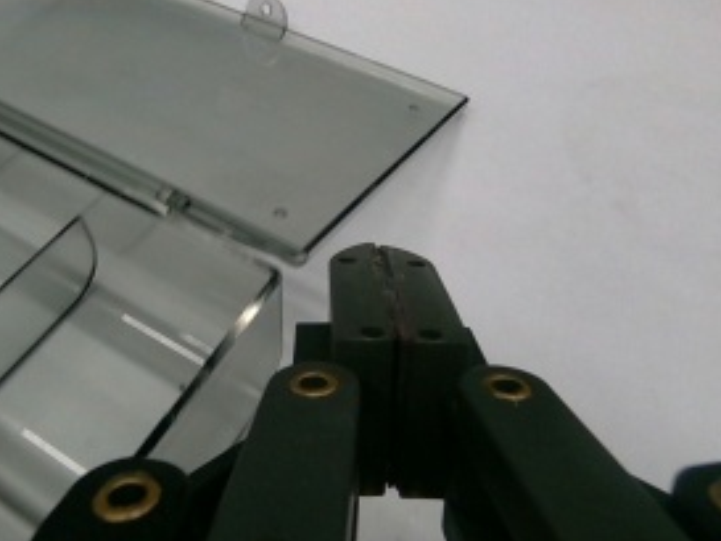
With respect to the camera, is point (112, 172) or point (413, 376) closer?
point (413, 376)

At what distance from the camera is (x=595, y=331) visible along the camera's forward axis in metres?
0.166

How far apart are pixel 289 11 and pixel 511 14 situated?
0.097 metres

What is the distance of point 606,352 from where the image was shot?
16.2cm

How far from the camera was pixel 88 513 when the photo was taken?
5.3cm

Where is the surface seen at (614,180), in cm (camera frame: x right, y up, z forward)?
(8.6, 3.1, 20.1)

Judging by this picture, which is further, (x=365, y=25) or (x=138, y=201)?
(x=365, y=25)

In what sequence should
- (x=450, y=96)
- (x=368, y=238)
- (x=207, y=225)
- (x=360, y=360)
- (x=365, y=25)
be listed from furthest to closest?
(x=365, y=25)
(x=450, y=96)
(x=368, y=238)
(x=207, y=225)
(x=360, y=360)

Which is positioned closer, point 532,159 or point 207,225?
point 207,225

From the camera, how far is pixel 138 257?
6.56 inches

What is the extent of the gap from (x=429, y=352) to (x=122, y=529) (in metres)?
0.042

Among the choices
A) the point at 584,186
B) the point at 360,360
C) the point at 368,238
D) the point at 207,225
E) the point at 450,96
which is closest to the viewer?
the point at 360,360

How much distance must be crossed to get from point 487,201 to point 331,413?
13.8 cm

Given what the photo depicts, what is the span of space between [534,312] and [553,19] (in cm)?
15.4

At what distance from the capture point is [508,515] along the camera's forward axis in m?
0.059

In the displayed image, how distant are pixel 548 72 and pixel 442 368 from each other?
7.54 inches

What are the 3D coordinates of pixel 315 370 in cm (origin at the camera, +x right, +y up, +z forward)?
(-0.6, -1.3, 7.4)

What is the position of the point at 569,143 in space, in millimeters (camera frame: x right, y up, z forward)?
(75, 45, 210)

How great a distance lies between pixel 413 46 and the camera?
0.237 metres

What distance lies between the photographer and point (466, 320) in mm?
164

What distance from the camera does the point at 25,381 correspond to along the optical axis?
0.142 m

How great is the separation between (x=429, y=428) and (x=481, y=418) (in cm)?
1.4

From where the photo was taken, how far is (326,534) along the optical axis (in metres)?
0.049
